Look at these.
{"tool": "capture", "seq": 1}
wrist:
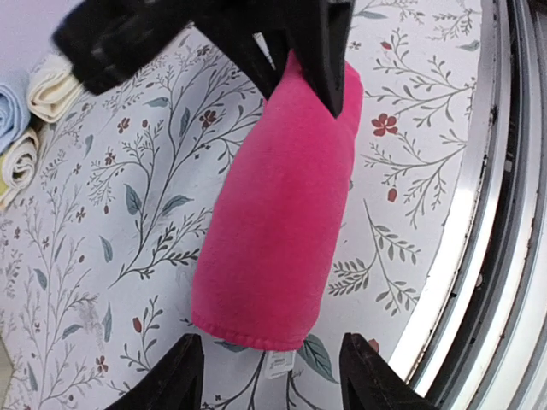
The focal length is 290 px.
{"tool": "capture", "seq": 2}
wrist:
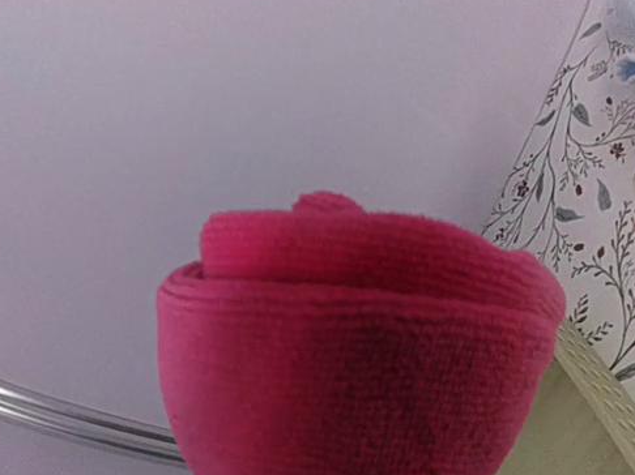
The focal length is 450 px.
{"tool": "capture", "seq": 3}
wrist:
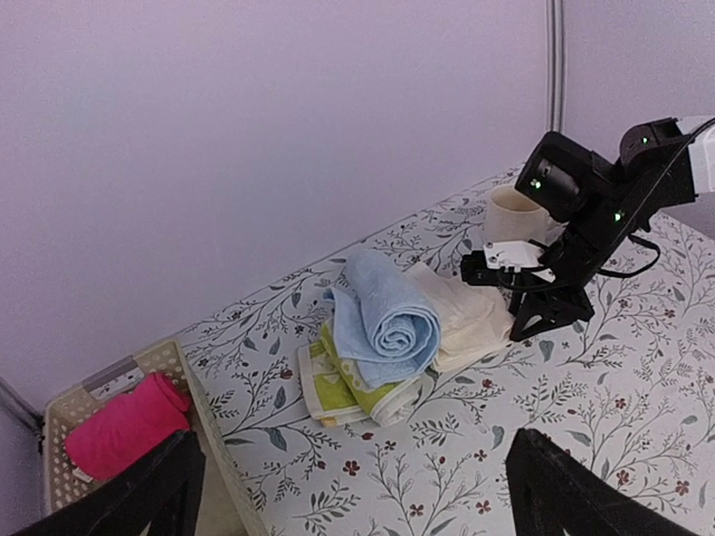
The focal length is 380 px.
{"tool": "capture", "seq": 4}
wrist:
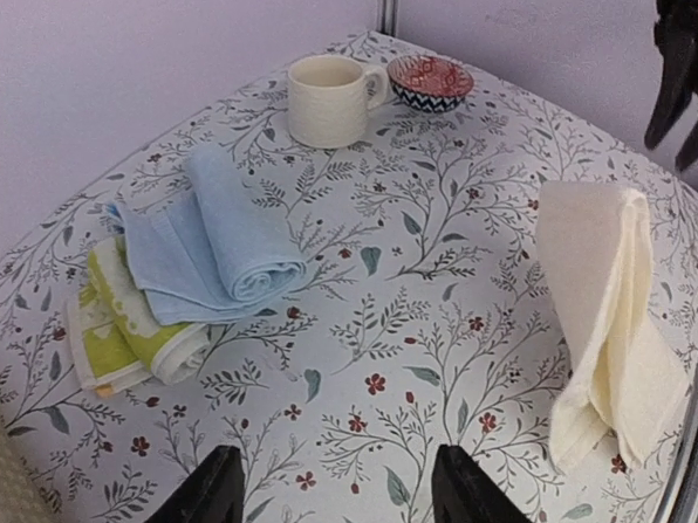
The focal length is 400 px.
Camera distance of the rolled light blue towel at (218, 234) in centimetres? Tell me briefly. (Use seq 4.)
32.8 cm, roughly.
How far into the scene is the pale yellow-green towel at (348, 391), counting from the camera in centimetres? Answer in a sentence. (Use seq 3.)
The camera is 40.2 cm from the pale yellow-green towel at (348, 391).
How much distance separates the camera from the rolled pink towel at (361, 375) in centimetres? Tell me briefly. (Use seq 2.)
5.5 cm, roughly.
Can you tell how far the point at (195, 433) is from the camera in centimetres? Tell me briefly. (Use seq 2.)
Looks like 6.3 cm.
